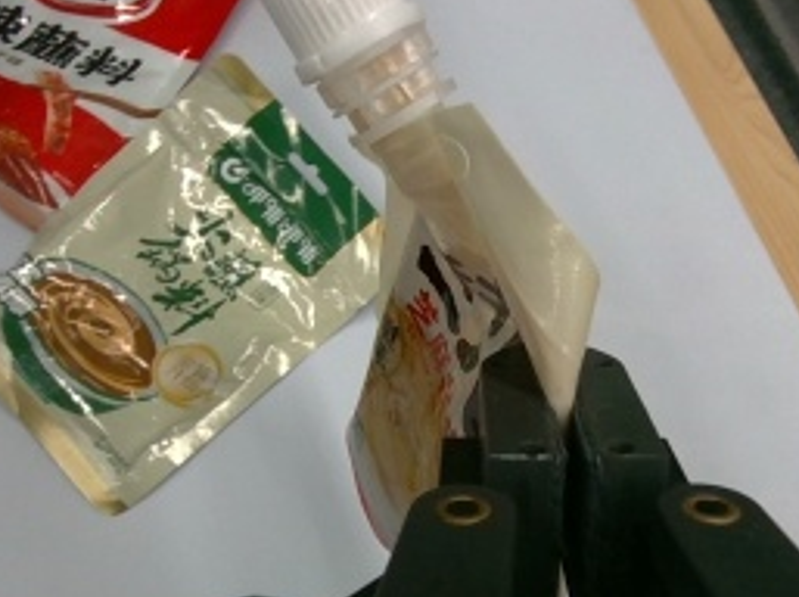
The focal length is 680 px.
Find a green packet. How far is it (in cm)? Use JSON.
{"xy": [197, 272], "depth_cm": 30.9}
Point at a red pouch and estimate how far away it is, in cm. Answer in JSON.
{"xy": [1, 82], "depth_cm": 30.6}
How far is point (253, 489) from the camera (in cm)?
29.7
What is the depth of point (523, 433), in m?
0.082
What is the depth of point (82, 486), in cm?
27.9
